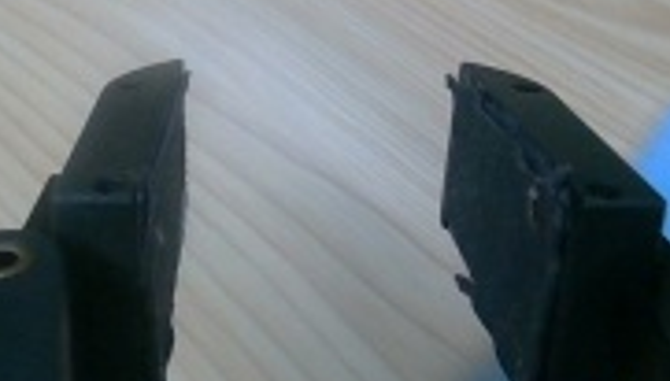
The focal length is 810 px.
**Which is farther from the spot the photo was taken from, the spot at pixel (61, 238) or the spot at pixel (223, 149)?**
spot at pixel (223, 149)

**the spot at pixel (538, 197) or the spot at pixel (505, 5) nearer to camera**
spot at pixel (538, 197)

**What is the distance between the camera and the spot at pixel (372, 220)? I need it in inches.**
7.9

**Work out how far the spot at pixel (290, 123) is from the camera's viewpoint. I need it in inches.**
8.3

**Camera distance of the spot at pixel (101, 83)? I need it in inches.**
8.5

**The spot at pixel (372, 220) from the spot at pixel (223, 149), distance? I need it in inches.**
1.7

